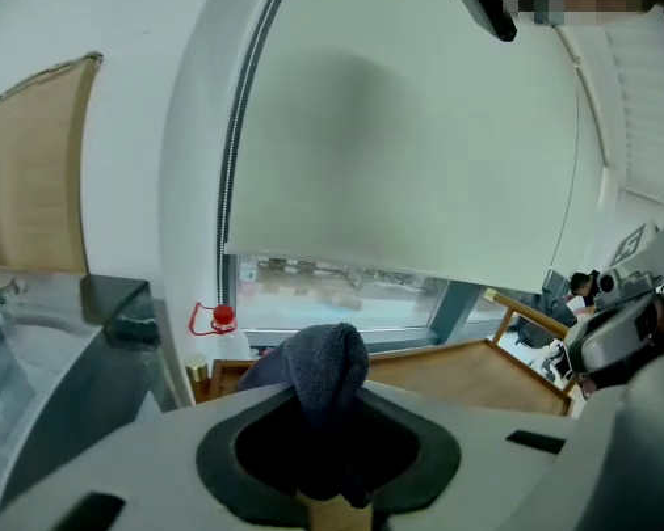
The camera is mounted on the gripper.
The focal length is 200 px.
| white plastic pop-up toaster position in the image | Not found. |
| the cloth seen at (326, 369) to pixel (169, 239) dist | 20 cm. |
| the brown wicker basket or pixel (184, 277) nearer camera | Not in the image. |
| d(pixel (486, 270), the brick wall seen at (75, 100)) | Not in this picture. |
